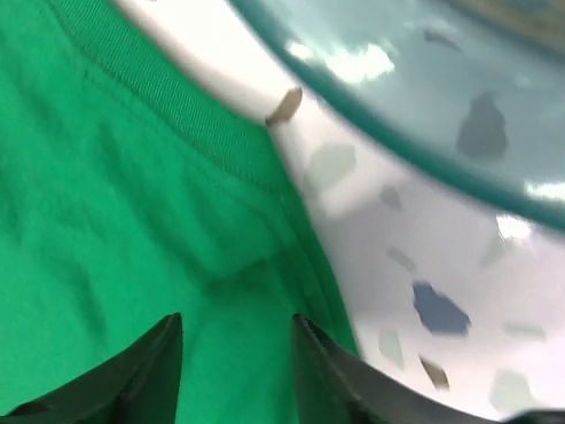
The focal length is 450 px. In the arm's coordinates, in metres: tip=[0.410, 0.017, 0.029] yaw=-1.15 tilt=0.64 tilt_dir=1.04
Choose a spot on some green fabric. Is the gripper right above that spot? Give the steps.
Green fabric: pixel (63, 196)
Spot straight below the gripper: (253, 306)
Error right in the picture ~ -0.080 m
Error up in the picture ~ 0.035 m
Picture right, in the arm's axes = (cos(yaw), sin(yaw)) = (cos(-1.15), sin(-1.15)) = (0.408, -0.913)
Picture up, in the arm's axes = (-sin(yaw), cos(yaw)) = (0.913, 0.408)
Move = error right * picture right + error up * picture up = -0.080 * (0.408, -0.913) + 0.035 * (0.913, 0.408) = (-0.001, 0.087) m
Target = tip + move = (0.410, 0.017) + (-0.001, 0.087) = (0.409, 0.104) m
Length of the move = sqrt((-0.001)**2 + 0.087**2) = 0.087 m
Lined up (within 0.02 m)? 0.087 >= 0.02, so no
